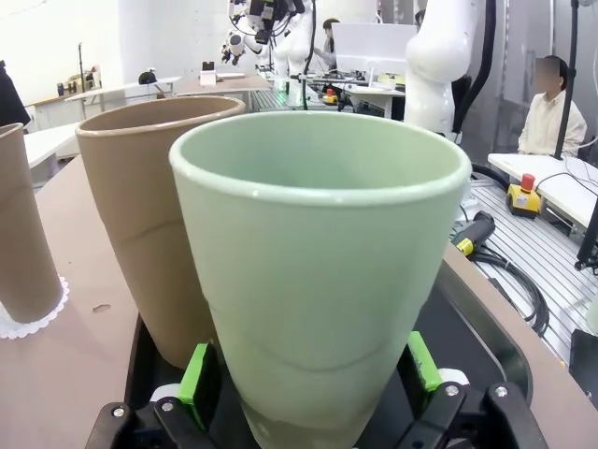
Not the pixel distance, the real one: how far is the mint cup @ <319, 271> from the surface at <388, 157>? 5.9 cm.
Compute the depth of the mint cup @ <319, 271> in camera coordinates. 6.2 cm.
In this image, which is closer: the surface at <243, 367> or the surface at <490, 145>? The surface at <243, 367>.
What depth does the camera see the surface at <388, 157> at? 10.6 cm.
